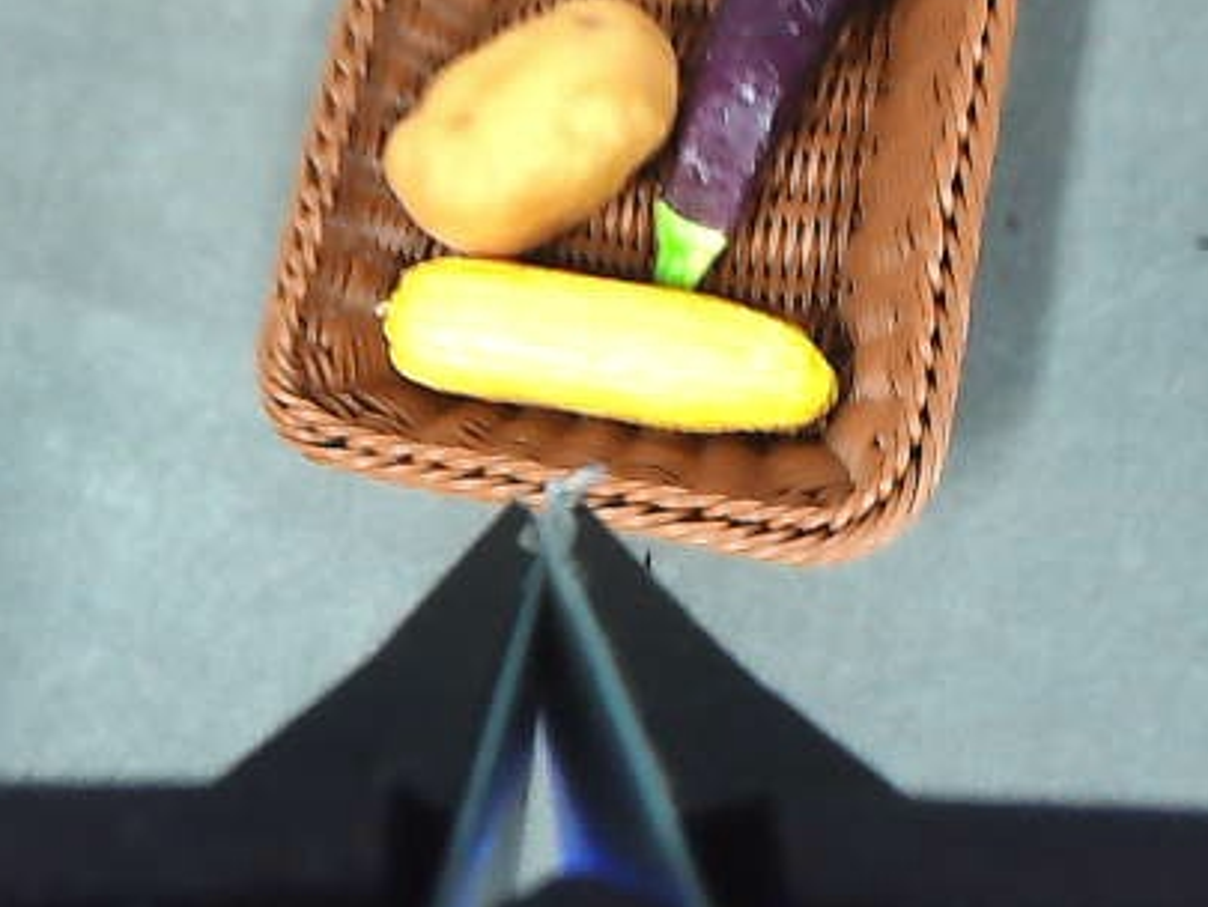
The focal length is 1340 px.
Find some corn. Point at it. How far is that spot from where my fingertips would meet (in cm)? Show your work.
Where the fingertips would meet: pixel (562, 529), depth: about 13.4 cm
Corn: pixel (606, 341), depth: about 38.0 cm
Ahead = object depth - fingertip depth = 38.0 - 13.4 = 24.6 cm
Right of the fingertips: about 1.2 cm
Down from the fingertips: about -0.6 cm
Straight-line distance = sqrt(ahead^2 + right^2 + down^2) = sqrt(24.6^2 + 1.2^2 + (-0.6)^2) = 24.6 cm
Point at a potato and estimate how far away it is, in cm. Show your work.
Position in the image: (532, 123)
Edge pixels: (404, 209), (673, 48)
Apparent size = sqrt((673 - 404)^2 + (209 - 48)^2) = 313 px
True size: about 9.2 cm
Distance = focal length * true size / apparent size = 1340 * 9.2 / 313 = 39.4 cm
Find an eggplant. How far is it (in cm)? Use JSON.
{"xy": [806, 7], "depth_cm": 39.6}
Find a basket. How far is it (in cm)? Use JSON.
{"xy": [944, 67], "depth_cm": 37.4}
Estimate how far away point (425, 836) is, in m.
0.07
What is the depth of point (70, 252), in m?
0.49
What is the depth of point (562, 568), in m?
0.11
